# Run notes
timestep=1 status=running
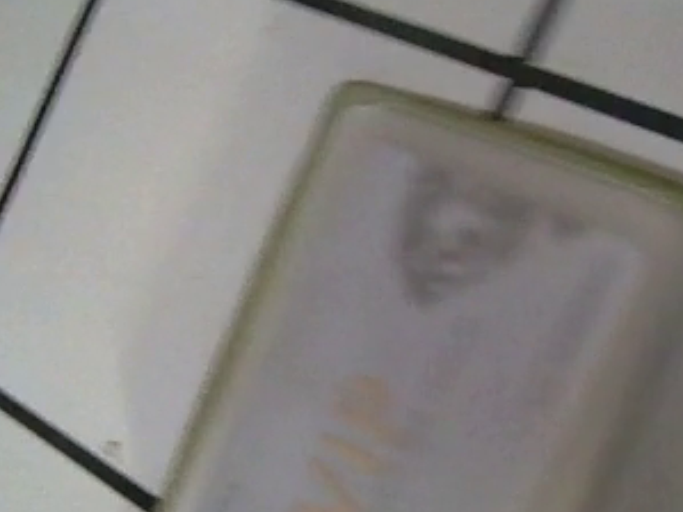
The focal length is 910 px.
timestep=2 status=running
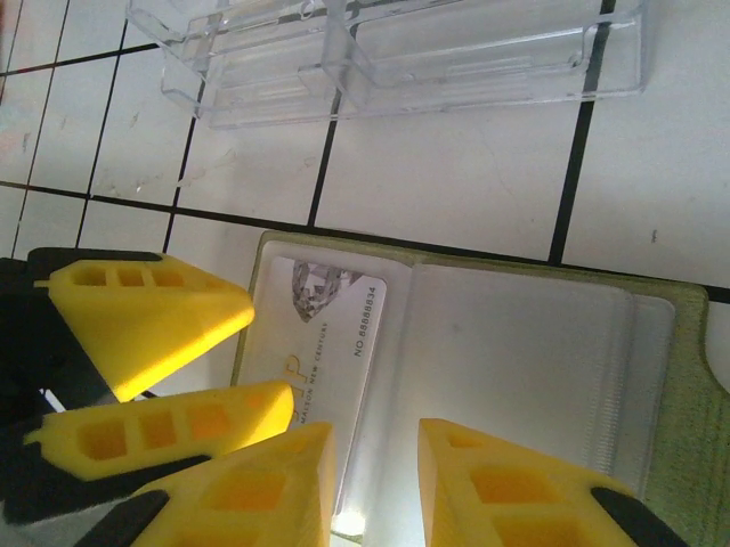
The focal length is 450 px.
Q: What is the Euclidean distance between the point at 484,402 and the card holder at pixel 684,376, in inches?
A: 2 inches
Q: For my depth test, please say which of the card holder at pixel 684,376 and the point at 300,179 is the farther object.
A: The point at 300,179
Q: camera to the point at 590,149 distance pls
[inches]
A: 5 inches
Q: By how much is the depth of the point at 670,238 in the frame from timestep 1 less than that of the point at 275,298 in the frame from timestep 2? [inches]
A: 2 inches
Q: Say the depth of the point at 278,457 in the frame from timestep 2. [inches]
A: 3 inches
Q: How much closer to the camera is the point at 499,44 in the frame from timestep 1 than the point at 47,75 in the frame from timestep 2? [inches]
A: 8 inches
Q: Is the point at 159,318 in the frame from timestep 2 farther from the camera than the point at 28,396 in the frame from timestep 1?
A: No
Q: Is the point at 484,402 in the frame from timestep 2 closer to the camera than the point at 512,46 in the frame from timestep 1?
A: Yes
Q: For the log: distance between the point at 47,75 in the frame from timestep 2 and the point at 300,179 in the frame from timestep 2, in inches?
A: 12 inches
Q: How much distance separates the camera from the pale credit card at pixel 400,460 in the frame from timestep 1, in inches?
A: 6 inches
